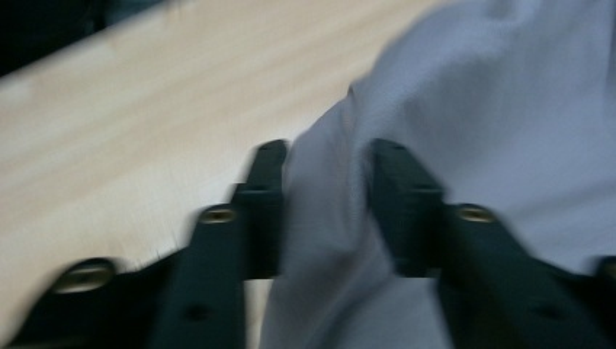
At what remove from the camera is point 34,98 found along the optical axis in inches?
10.27

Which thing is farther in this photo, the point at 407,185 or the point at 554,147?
the point at 554,147

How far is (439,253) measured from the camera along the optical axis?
80mm

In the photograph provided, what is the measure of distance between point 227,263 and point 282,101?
0.168 meters

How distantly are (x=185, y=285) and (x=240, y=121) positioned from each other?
17.0 centimetres

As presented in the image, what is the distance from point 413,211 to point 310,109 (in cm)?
13.9

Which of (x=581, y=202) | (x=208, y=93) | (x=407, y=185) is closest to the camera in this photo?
(x=407, y=185)

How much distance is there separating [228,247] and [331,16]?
22.0cm

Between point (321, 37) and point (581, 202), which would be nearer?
point (581, 202)

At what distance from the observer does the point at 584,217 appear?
0.531 ft

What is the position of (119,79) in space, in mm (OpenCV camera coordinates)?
(-151, -77, 252)

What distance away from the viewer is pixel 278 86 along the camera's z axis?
220 mm

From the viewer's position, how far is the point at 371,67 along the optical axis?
0.696ft

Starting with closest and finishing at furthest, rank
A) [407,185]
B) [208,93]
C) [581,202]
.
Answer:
[407,185], [581,202], [208,93]

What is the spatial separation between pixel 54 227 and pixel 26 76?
0.156 meters

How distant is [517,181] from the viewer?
0.574 ft

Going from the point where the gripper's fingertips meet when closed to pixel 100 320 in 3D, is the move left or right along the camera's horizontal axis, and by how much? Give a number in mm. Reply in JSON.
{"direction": "left", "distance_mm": 40}

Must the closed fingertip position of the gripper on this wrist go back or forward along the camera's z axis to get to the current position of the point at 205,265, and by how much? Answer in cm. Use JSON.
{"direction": "back", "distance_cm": 4.7}

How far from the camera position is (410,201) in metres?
0.081

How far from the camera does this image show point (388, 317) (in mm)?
155

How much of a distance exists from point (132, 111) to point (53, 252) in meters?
0.109

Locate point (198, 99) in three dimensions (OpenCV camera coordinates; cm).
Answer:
(-8.0, -5.5, 22.9)

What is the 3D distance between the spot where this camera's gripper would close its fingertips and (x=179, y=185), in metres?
0.131

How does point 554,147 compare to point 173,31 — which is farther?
point 173,31

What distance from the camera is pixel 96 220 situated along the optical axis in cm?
20.5

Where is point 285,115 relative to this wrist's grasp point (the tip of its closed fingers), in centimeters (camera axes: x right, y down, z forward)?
(-2.0, -3.5, 10.2)

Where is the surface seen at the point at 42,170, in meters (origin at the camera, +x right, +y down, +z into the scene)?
(-0.195, -0.003, 0.229)
